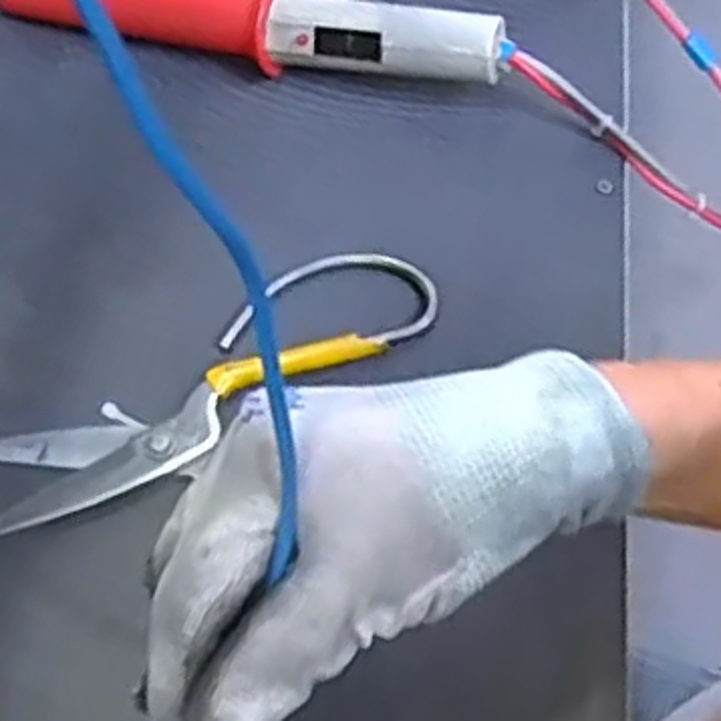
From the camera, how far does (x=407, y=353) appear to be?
0.453 m

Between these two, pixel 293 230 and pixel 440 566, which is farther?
pixel 293 230

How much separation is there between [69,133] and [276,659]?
1.014 feet

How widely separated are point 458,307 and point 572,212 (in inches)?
2.66

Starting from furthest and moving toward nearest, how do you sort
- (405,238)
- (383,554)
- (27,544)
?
(405,238)
(27,544)
(383,554)

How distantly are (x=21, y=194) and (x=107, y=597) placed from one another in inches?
7.42

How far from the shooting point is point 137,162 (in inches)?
19.67

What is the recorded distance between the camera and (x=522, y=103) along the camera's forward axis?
0.514 m

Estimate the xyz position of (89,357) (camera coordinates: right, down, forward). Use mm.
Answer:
(-111, -2, 466)

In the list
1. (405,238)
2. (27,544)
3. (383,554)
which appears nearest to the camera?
(383,554)

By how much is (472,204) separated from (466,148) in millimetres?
35

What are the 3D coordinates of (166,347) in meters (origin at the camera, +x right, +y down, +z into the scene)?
(-0.079, -0.006, 0.464)

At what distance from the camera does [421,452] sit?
284 mm

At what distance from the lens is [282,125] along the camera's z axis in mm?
508

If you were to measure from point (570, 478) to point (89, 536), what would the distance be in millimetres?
211

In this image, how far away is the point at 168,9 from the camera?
528 millimetres

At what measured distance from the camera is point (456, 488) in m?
0.283

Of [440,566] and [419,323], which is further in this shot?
[419,323]

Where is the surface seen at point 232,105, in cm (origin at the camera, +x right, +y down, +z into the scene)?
(-5.9, -11.7, 51.3)

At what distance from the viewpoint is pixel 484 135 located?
1.653ft

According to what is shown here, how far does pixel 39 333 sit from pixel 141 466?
0.273 feet

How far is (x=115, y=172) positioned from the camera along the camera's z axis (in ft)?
1.640
